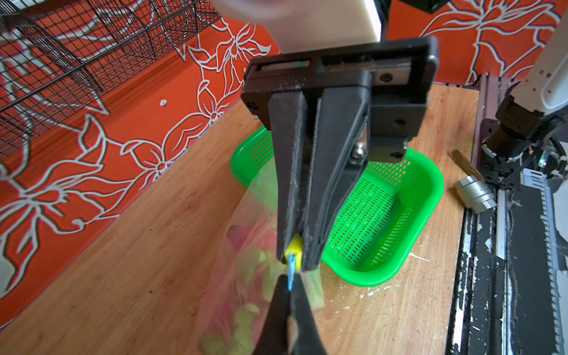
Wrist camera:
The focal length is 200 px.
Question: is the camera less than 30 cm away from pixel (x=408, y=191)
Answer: No

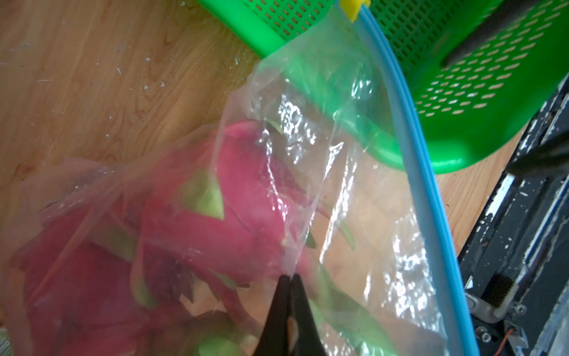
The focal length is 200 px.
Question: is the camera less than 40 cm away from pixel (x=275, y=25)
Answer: Yes

